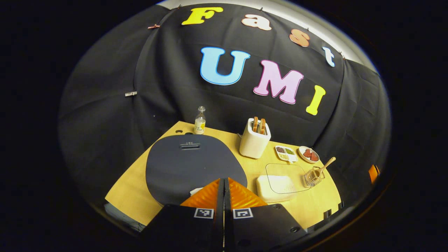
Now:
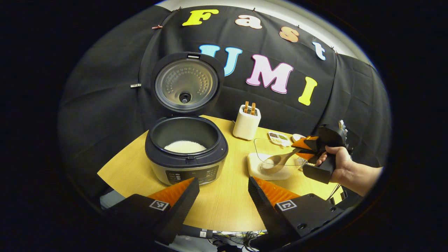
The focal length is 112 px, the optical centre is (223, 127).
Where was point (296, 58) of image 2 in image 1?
[306, 64]
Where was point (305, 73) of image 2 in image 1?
[315, 81]
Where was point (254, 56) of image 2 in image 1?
[263, 61]
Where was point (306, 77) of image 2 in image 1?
[316, 86]
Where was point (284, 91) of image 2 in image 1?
[292, 102]
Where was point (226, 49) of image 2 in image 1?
[232, 52]
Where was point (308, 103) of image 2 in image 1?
[315, 113]
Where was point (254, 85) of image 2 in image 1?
[262, 95]
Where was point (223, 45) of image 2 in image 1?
[228, 48]
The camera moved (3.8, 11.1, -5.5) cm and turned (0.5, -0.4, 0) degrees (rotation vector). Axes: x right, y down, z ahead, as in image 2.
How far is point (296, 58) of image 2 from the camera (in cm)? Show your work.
In image 1: (306, 64)
Lens distortion: too large to triangulate
Depth by eye ≈ 59.1 cm
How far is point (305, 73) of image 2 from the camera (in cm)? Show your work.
In image 1: (315, 81)
Lens distortion: too large to triangulate
Depth by eye ≈ 64.1 cm
